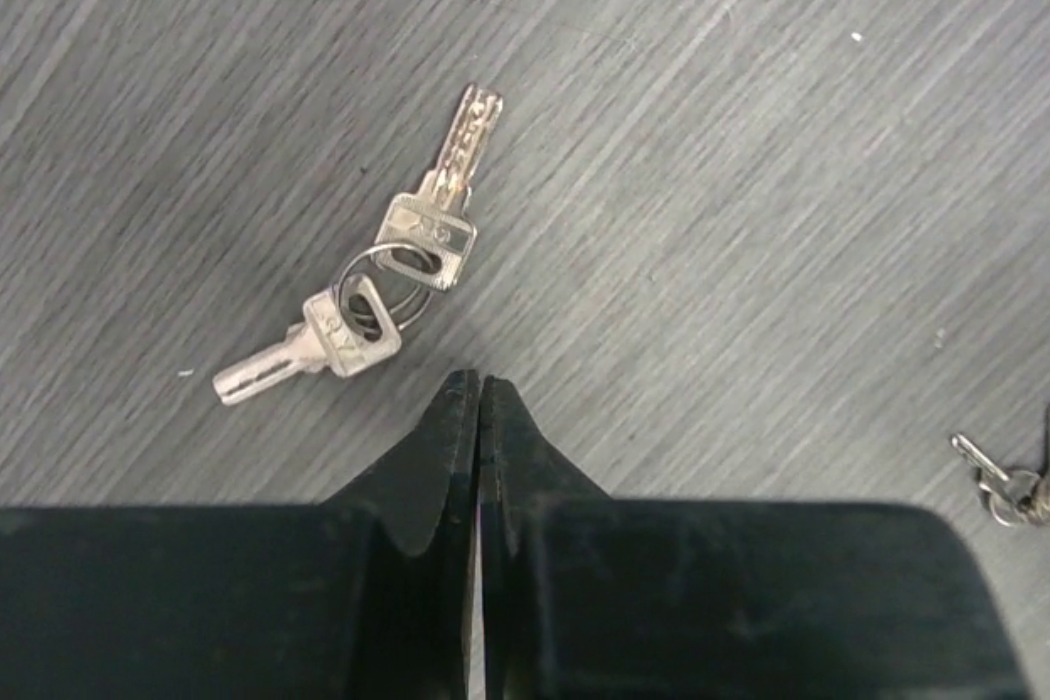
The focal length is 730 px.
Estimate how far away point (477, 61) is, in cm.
14.0
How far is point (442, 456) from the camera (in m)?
0.097
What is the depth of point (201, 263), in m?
0.147
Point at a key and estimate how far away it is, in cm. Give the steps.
Position in the image: (322, 344)
Edge pixels: (217, 393), (386, 309)
Span in pixels = √((386 − 217)² + (393 − 309)²) = 189 px
True span ≈ 4.1 cm
Depth = focal length × true span / span in pixels = 730 × 4.1 / 189 = 15.8 cm
